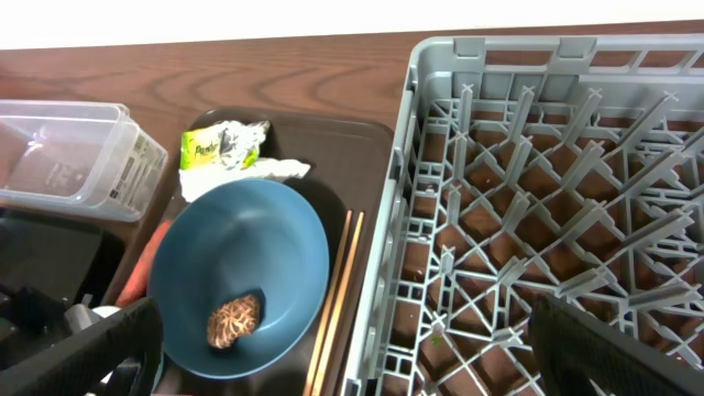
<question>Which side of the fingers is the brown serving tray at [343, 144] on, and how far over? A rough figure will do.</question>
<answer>left by 1 centimetre</answer>
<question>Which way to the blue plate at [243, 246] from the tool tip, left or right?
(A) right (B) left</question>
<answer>B</answer>
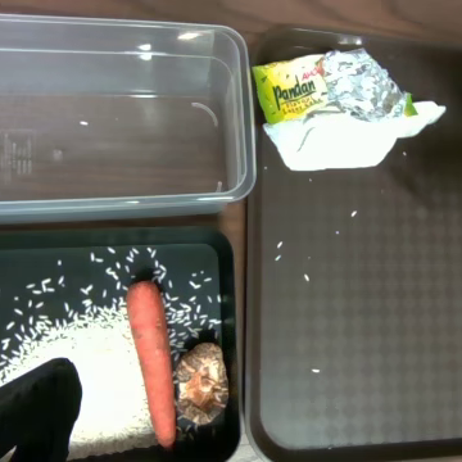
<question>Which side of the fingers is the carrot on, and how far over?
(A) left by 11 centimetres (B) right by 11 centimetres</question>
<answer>A</answer>
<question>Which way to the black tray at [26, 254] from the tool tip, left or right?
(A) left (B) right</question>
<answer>A</answer>
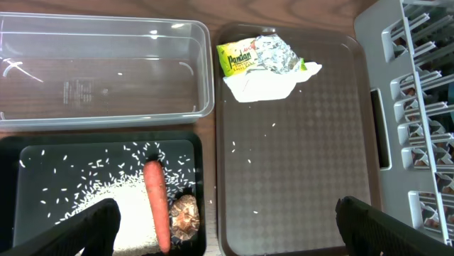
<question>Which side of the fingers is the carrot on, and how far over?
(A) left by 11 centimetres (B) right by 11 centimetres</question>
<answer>A</answer>
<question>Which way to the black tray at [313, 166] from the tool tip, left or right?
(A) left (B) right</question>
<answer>B</answer>
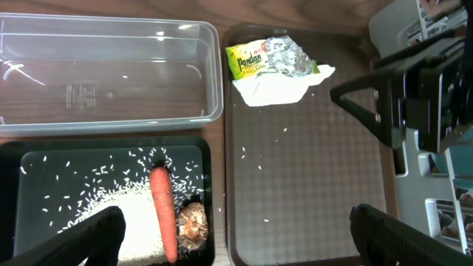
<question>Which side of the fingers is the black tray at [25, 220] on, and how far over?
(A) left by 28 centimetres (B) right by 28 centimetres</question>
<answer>A</answer>
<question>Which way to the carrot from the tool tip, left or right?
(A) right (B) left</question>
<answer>B</answer>
